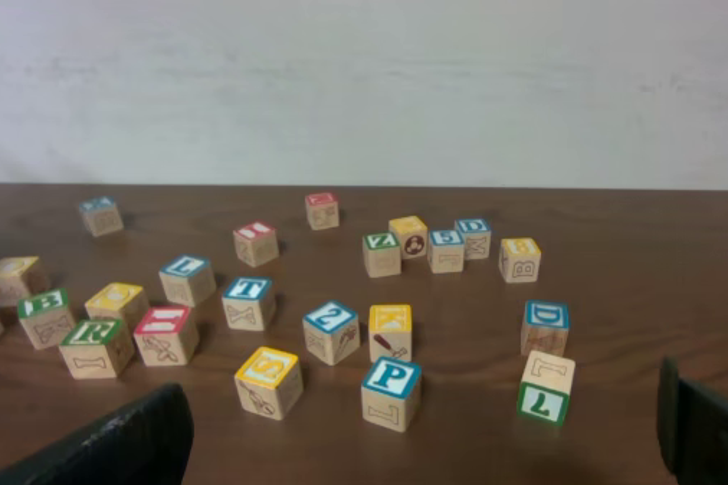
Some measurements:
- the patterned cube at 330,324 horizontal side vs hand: left
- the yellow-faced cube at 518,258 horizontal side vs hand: right
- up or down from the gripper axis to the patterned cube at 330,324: down
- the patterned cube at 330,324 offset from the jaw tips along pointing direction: 21.0 centimetres
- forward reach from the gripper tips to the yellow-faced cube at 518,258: 31.5 centimetres
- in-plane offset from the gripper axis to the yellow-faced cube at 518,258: right: 8.7 centimetres, then down: 10.6 centimetres
